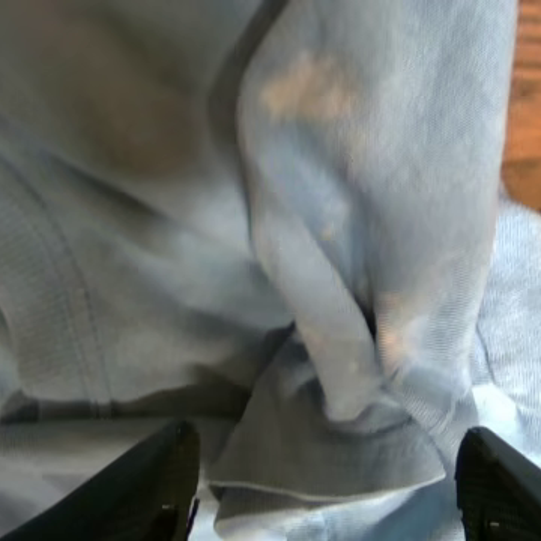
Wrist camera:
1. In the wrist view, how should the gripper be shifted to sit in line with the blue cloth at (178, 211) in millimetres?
left: 37 millimetres, then up: 33 millimetres
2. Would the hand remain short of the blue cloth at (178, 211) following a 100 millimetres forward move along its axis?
no
